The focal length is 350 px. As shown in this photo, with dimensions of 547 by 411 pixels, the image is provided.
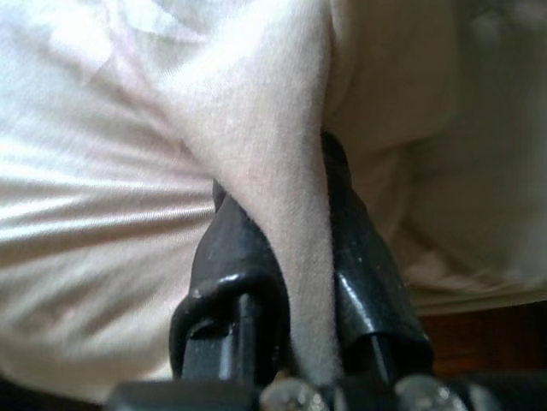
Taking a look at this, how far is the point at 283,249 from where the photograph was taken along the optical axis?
0.183ft

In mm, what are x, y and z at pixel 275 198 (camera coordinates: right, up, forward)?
(1, 1, 56)

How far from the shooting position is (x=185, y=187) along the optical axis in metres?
0.098

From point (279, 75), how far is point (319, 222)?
0.025 m

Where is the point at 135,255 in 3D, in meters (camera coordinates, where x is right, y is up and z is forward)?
(-0.040, -0.016, 0.101)

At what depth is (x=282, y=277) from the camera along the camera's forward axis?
55mm

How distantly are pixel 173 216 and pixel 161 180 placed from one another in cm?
1.1

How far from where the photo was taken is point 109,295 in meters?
0.101

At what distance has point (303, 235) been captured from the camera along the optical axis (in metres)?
0.055

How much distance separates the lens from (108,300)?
0.331 ft

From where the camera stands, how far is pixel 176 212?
10.0 centimetres

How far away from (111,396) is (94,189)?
0.216 feet

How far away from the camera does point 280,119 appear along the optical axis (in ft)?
0.183

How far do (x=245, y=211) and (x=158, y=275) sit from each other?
2.14 inches

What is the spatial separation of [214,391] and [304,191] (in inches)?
1.28

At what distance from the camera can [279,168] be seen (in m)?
0.055

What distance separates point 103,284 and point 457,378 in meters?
0.091

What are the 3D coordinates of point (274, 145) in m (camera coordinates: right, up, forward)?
(0.001, 0.009, 0.056)
